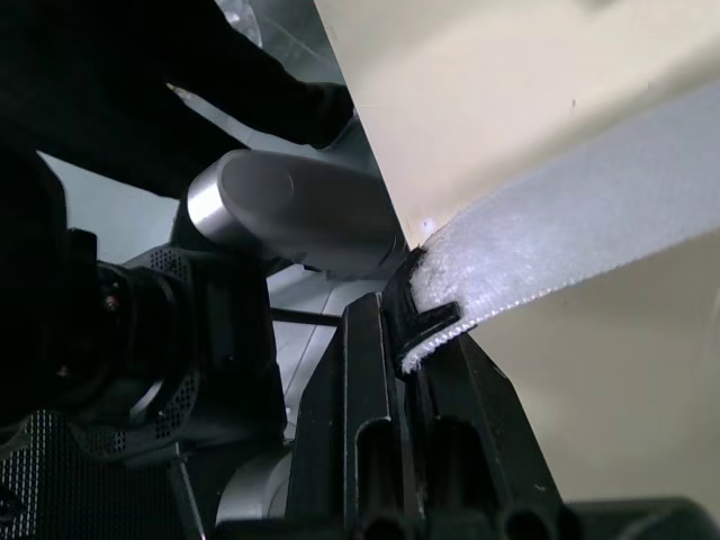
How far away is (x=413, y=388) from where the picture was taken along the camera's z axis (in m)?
0.07

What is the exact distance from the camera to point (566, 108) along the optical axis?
137 millimetres

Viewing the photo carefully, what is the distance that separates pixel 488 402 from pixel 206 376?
157mm

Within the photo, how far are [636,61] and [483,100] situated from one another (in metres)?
0.05

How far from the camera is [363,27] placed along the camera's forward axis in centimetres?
18.9

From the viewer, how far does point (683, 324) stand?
0.11m

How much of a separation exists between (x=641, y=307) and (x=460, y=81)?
98 mm

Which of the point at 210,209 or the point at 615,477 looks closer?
the point at 615,477

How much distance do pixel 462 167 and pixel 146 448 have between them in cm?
16.8

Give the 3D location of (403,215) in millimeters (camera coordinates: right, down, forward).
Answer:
(14, -20, 154)

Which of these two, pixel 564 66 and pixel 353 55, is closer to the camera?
pixel 564 66

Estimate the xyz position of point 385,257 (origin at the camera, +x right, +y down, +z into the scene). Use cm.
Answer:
(2.3, -1.4, 42.9)

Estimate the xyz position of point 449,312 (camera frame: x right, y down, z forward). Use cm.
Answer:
(1.4, 0.6, 7.0)

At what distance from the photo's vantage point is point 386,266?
17.53 inches

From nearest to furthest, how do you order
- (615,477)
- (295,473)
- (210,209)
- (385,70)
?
(295,473) → (615,477) → (385,70) → (210,209)

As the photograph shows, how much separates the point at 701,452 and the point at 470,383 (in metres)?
0.07

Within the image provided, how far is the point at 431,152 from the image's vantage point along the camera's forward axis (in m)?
0.15

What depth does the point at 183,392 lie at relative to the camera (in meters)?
0.19

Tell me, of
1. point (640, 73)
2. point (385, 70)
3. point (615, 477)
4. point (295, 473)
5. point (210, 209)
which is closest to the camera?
point (295, 473)

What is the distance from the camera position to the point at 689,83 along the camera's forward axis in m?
0.12

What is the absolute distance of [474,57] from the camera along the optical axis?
6.23 inches

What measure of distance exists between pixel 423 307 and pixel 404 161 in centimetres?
9.8
